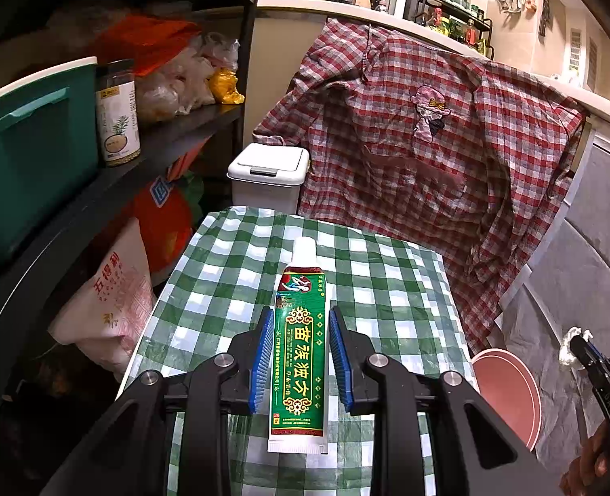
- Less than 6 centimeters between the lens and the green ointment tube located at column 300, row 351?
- nope
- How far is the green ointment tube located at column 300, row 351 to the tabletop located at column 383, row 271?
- around 34.0 centimeters
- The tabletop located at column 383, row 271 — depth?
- around 41.5 centimeters
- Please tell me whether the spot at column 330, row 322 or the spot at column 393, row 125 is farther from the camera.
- the spot at column 393, row 125
